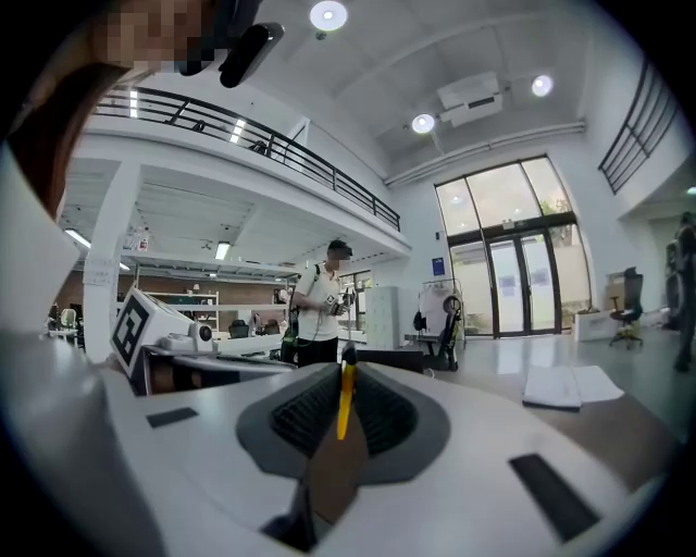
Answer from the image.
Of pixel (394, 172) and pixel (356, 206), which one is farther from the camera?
Pixel (394, 172)
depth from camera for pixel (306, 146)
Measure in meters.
2.43 metres
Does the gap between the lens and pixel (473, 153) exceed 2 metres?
Yes
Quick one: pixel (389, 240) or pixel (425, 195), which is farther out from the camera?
Pixel (425, 195)
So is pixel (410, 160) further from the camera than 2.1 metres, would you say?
Yes
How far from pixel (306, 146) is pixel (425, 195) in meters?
3.27 metres
